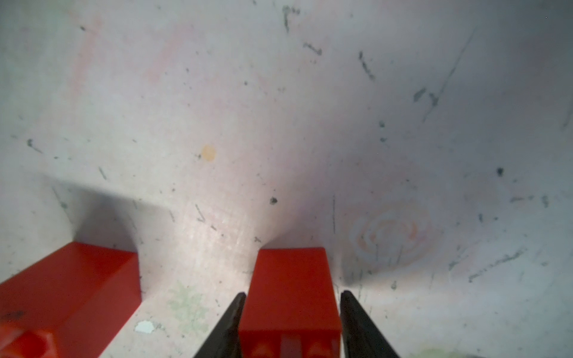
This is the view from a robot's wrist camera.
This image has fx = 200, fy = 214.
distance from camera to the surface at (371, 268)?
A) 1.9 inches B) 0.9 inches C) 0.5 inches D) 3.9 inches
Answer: D
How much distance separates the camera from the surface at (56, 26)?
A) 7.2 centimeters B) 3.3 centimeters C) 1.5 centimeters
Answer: A
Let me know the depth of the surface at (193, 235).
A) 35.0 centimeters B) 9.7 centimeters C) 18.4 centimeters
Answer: B
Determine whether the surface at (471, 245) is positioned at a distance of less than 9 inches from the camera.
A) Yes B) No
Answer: A
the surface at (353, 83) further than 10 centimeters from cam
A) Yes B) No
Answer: B
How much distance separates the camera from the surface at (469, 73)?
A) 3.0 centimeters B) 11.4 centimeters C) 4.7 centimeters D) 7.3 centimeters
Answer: D
